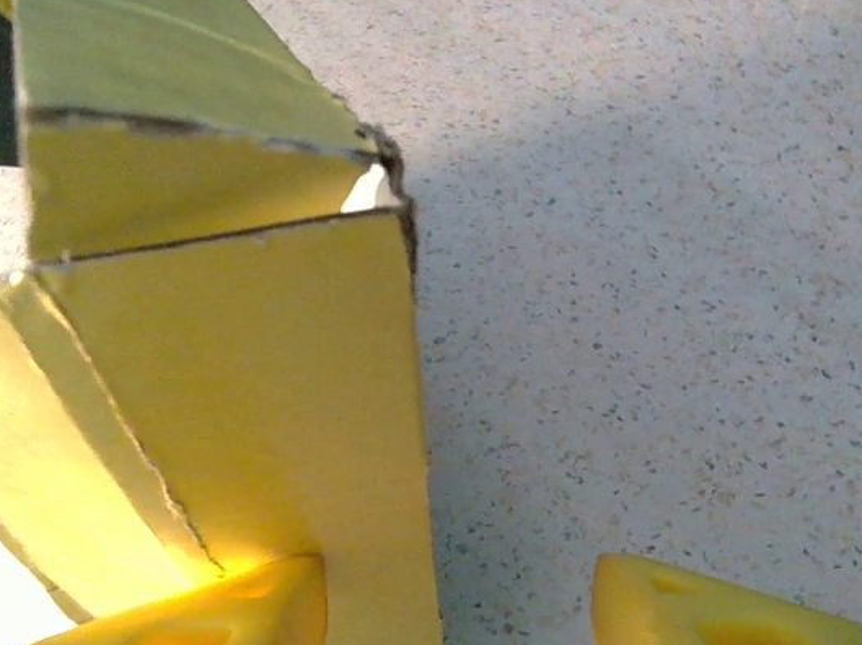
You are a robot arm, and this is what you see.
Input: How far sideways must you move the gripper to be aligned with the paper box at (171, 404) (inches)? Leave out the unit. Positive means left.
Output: 1.2
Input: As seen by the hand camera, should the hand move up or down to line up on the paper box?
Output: up
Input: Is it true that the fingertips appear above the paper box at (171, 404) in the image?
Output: no
